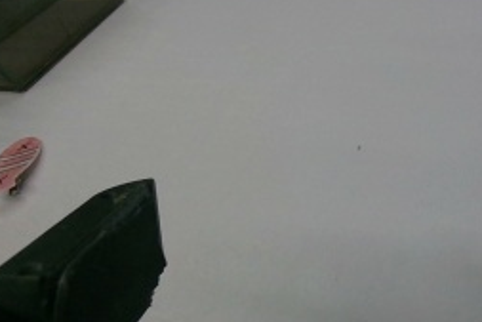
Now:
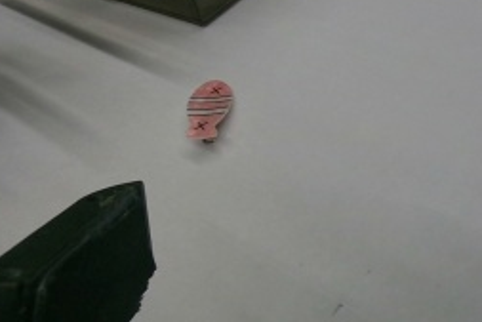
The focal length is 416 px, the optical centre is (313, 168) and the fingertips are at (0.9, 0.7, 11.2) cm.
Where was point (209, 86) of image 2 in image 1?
[18, 144]
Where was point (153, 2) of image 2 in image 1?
out of view
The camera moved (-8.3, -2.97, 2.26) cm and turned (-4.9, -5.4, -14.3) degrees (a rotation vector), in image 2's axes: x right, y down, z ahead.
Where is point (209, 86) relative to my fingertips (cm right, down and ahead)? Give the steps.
Match in image 1: (18, 144)
Lens distortion: small
With the camera's turn undone = (18, 144) rotated by (4.9, 5.4, 14.3) degrees = (87, 46)
Parallax in x = 87 - 209 = -122 px
Pixels from centre = 87 - 313 = -226 px
Depth = (focal length * move right - pixels from centre * move ahead) / parallax = (416 * (-8.3) - (-226) * 2.26) / (-122) = (-3452.8 - (-510.76)) / (-122) = -2942.04 / (-122) = 24.1 cm
Right of the camera = (x - centre x) * depth / focal length = (209 - 313) * 24.1 / 416 = -6.0 cm
Down from the camera = (y - centre y) * depth / focal length = (86 - 168) * 24.1 / 416 = -4.8 cm
From the fingertips = (right, down, depth) - fingertips = (-6.0, -4.8, 24.1) - (0.9, 0.7, 11.2) = (-6.9, -5.5, 12.9) cm
Between the fingers? no
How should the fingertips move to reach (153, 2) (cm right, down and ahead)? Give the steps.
Match in image 1: out of view, so can't triangulate
Estimated depth ~ 29.8 cm
Right of the camera ~ -11.6 cm
Down from the camera ~ -12.0 cm
From the fingertips = (right, down, depth) - fingertips = (-11.6, -12.0, 29.8) - (0.9, 0.7, 11.2) = (-12.5, -12.7, 18.6) cm
Between the fingers? no
